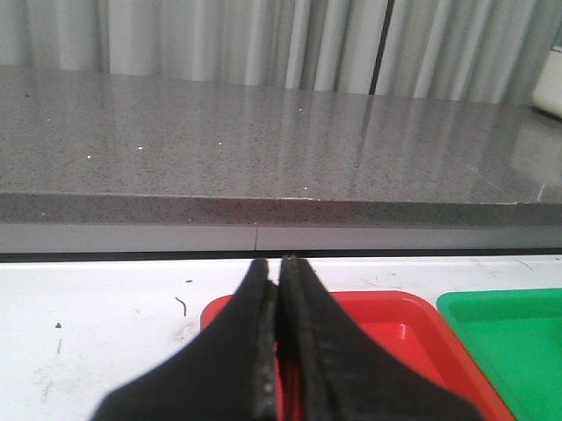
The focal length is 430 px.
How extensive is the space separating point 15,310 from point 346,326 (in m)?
0.487

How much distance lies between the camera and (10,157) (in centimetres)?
57.1

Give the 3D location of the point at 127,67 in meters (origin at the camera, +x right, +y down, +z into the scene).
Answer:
(-0.356, -0.285, 1.002)

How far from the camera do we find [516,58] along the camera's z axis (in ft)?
3.843

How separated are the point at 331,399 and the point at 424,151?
789 mm

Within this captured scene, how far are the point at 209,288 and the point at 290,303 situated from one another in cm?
44.7

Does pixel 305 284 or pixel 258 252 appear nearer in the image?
pixel 305 284

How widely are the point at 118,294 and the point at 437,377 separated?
0.358 m

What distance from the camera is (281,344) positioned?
0.103 meters

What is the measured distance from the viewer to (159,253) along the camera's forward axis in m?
0.577

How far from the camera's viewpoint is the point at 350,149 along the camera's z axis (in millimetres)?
763

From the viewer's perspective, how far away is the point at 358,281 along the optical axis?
57.5cm

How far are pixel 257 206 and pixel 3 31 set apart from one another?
0.793 m

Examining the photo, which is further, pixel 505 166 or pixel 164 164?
pixel 505 166

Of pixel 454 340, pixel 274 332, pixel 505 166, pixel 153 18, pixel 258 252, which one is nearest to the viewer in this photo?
pixel 274 332

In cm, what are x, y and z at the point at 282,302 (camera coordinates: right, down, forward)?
(0.0, 2.8, 10.8)

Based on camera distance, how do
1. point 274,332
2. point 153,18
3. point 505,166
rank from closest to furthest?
point 274,332 → point 505,166 → point 153,18

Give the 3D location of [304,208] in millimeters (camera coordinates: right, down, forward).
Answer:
(30, 23, 570)

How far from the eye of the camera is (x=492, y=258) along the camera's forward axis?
66.6cm

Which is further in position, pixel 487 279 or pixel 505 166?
pixel 505 166

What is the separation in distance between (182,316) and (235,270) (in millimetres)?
105

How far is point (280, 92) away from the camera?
107.8cm

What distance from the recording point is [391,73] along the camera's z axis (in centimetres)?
110.5
